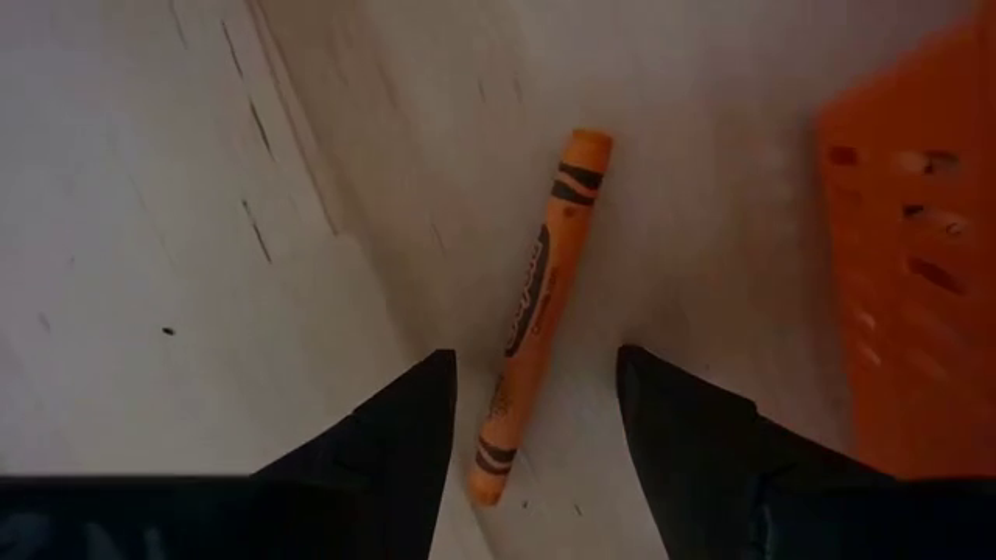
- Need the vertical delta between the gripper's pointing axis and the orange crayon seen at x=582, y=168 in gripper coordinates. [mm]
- 44 mm up
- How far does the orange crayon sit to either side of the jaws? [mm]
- 5 mm to the right
